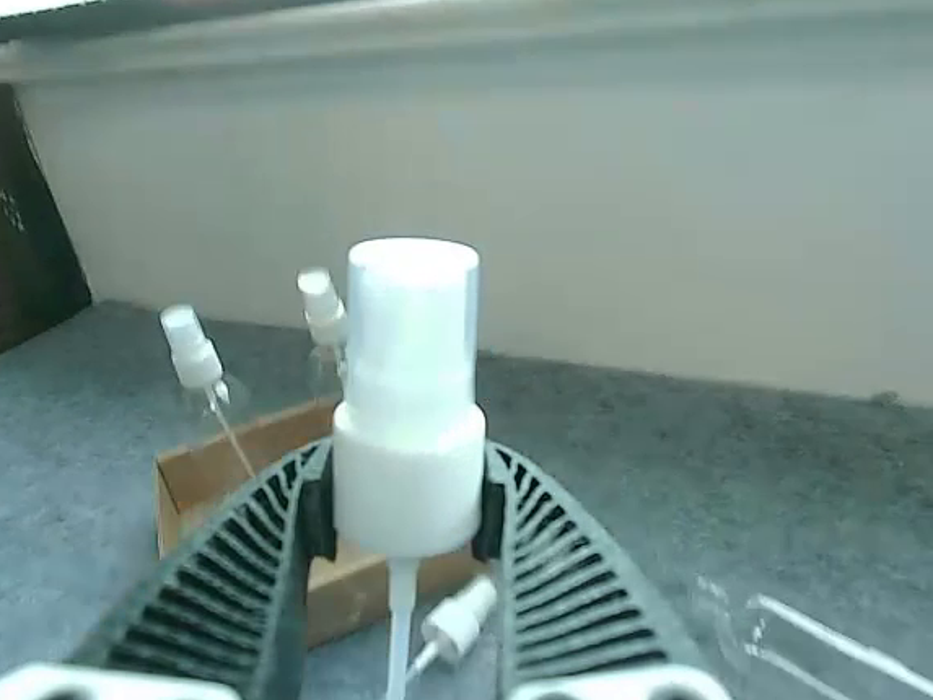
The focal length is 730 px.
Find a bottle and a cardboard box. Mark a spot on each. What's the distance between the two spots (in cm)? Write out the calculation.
Bottle: pixel (214, 396), depth ≈ 39.5 cm
Cardboard box: pixel (196, 477), depth ≈ 45.3 cm
Offset across the image ≈ 6.3 cm
Depth offset = 45.3 - 39.5 = 5.8 cm
Total distance = √(offset across the image² + depth offset²) = √(6.3² + 5.8²) = 8.6 cm
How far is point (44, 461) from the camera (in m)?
0.53
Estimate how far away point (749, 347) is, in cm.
47.5
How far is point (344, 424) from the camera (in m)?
0.12
